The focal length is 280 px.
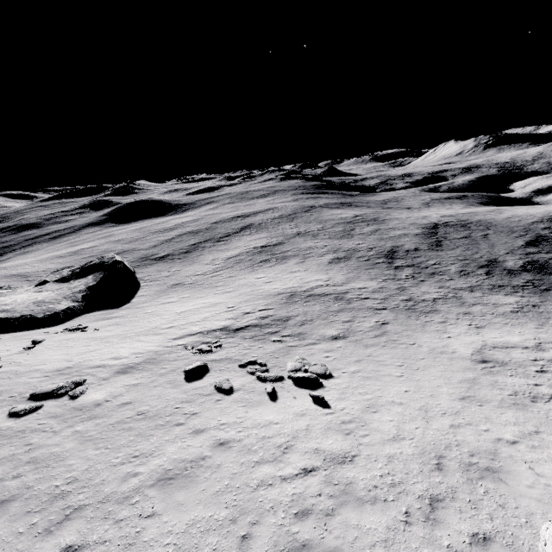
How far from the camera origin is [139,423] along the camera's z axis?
1051 centimetres

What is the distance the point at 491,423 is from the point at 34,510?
14491mm

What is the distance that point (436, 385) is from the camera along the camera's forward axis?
12.8 m

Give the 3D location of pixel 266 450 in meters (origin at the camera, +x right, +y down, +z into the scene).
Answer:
(-0.29, 5.63, 8.90)

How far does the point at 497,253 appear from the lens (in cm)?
3691

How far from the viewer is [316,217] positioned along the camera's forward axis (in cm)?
7088

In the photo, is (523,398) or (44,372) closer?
(523,398)

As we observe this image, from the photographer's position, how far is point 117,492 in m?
7.64

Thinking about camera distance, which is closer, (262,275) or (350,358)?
(350,358)

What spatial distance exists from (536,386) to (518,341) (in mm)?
6340

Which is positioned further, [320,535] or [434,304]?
[434,304]

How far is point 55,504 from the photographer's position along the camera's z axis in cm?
736

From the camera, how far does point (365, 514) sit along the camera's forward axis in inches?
267

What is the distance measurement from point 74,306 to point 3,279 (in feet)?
122

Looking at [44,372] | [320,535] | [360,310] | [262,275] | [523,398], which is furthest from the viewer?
[262,275]

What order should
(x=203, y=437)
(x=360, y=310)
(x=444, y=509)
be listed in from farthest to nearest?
1. (x=360, y=310)
2. (x=203, y=437)
3. (x=444, y=509)

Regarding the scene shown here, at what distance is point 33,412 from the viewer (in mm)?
11367

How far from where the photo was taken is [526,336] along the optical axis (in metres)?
18.5

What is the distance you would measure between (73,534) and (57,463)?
9.74ft

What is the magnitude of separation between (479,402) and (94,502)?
1393 cm

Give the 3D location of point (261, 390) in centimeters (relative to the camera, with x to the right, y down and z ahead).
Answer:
(-65, 523, 1264)

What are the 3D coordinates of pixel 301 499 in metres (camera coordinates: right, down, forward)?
(0.66, 5.84, 7.21)

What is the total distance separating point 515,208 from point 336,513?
81.1 metres
